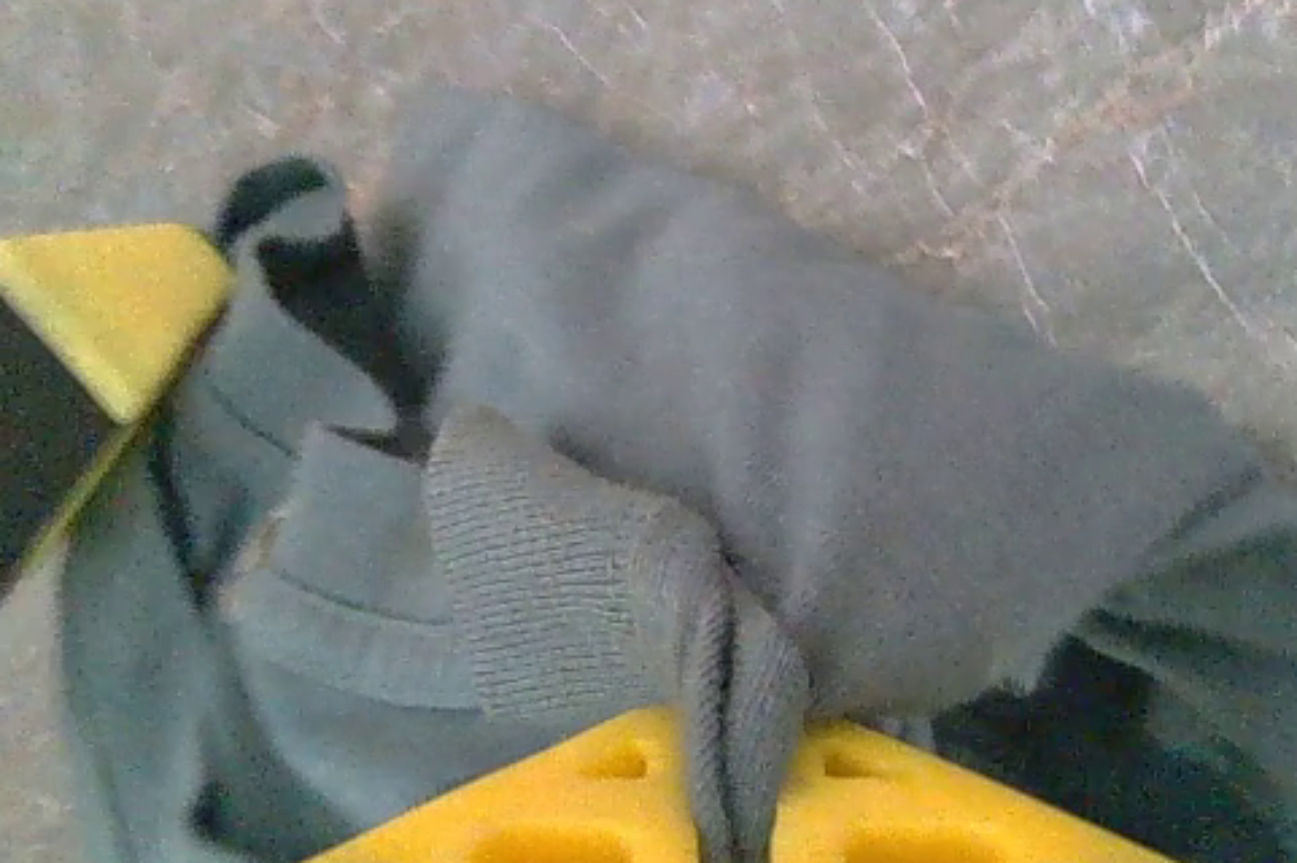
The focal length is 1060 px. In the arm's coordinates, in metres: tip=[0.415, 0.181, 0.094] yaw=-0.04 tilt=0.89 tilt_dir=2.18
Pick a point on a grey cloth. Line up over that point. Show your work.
Grey cloth: at (492, 524)
Where the gripper would land: (989, 711)
Gap right in the image ≈ -0.032 m
Gap up in the image ≈ 0.022 m
Image right, in the arm's axes = (cos(yaw), sin(yaw)) = (cos(-0.04), sin(-0.04)) = (0.999, -0.040)
Image up, in the arm's axes = (-sin(yaw), cos(yaw)) = (0.040, 0.999)
Move = gap right × image right + gap up × image up = -0.032 × (0.999, -0.040) + 0.022 × (0.040, 0.999) = (-0.031, 0.023) m
Target = tip + move = (0.415, 0.181) + (-0.031, 0.023) = (0.384, 0.204) m
Length of the move = √((-0.031)² + 0.023²) = 0.039 m
Lined up already (within 0.02 m)? 0.039 ≥ 0.02, so no
